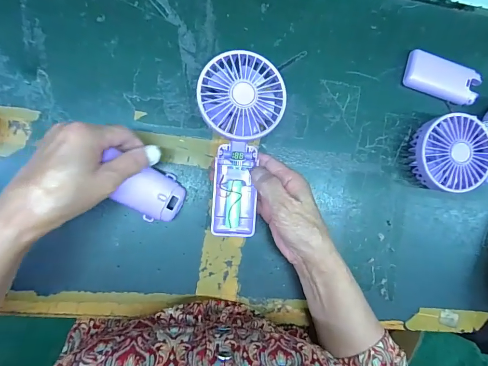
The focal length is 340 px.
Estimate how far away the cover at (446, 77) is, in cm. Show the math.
Edges: (404, 69), (478, 95)
True size: about 9.2 cm
Size in pixels = sqrt((478 - 404)^2 + (95 - 69)^2) = 78 px
Distance = focal length * true size / size in pixels = 340 * 9.2 / 78 = 40.1 cm
